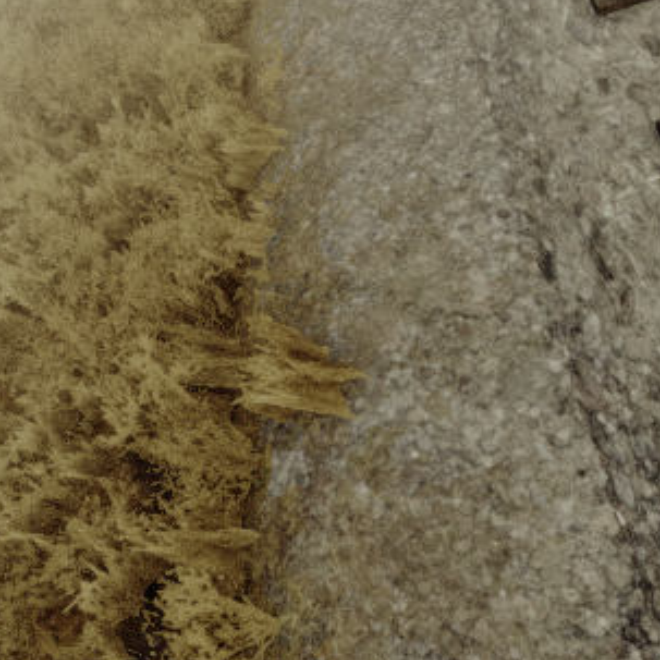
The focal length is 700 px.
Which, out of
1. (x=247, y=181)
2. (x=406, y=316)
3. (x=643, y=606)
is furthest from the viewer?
(x=247, y=181)

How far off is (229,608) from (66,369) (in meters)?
1.54

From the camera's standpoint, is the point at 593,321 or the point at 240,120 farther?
the point at 240,120

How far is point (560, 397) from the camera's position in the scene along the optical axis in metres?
2.68

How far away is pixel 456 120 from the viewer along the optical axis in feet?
11.2

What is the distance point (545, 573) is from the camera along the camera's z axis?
2449mm

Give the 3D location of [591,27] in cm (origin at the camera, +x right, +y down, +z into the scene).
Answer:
(120, -142, 322)

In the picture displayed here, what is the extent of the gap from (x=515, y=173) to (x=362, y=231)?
725 mm

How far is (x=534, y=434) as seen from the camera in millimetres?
2648

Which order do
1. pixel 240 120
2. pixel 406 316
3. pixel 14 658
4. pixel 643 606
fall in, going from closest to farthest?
pixel 643 606 < pixel 406 316 < pixel 14 658 < pixel 240 120

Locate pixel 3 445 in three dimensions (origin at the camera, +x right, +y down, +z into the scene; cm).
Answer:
(-172, 59, 359)

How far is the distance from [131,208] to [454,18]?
2339mm

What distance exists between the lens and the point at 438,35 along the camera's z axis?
3732 mm

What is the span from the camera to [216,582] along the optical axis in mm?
3068

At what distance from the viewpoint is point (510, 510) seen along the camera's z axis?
8.39ft

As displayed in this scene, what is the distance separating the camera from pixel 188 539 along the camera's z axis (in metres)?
3.10

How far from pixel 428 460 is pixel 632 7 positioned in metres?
2.26

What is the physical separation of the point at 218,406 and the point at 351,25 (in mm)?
2361

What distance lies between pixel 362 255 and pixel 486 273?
57 centimetres

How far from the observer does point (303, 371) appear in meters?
2.66

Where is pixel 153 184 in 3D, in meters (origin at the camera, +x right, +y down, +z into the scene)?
(-1.15, -0.96, 4.34)

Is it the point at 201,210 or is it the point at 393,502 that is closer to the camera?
the point at 393,502

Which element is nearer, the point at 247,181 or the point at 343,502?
the point at 343,502
